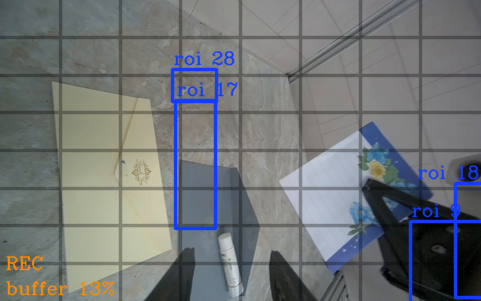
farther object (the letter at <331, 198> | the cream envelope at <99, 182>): cream envelope
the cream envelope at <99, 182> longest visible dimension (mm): 221
